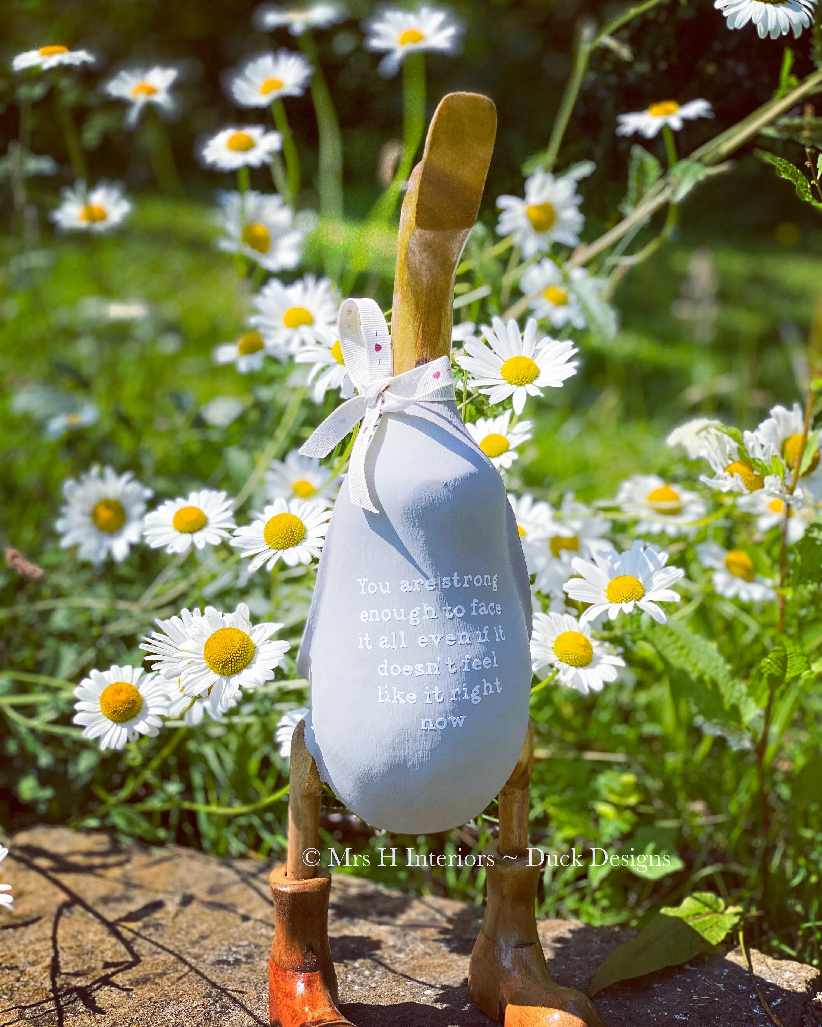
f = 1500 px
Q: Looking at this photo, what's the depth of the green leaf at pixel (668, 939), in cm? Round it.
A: 61 centimeters
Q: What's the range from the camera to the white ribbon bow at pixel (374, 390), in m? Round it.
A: 0.54 meters
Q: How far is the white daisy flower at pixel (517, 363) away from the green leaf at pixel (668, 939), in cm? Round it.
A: 24 centimeters
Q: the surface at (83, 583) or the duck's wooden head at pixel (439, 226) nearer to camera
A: The duck's wooden head at pixel (439, 226)
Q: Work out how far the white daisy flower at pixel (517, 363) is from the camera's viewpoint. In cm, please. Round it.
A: 59 centimeters
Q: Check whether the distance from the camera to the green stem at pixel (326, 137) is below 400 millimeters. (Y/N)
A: N
